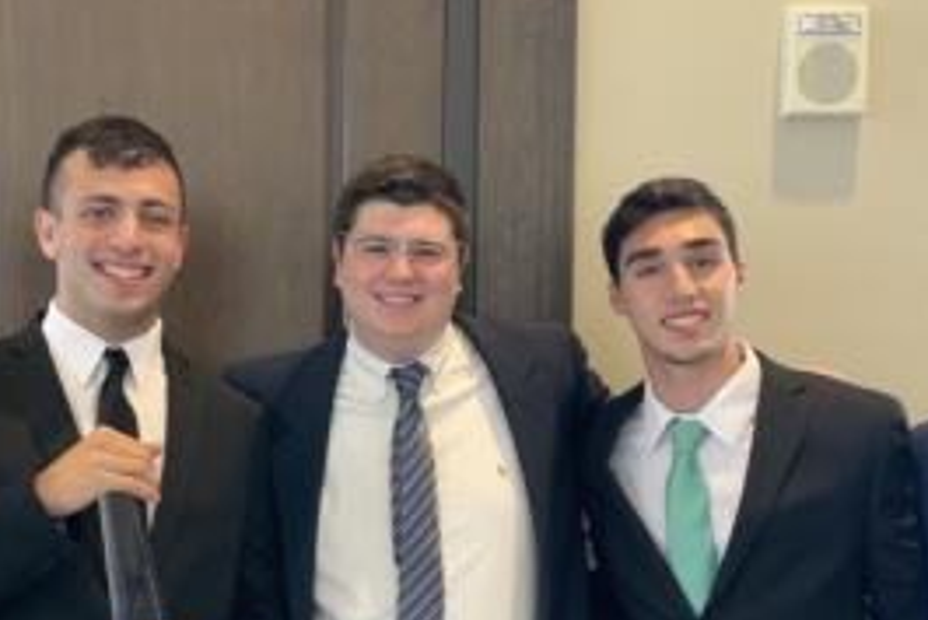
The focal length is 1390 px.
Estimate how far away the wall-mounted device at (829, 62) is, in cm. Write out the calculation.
Endpoints: (823, 5), (823, 116)
Actual size ~ 18.0 cm
Size in the image = 116 - 5 = 111 px
Depth = focal length * actual size / size in the image = 1390 * 18.0 / 111 = 225.4 cm
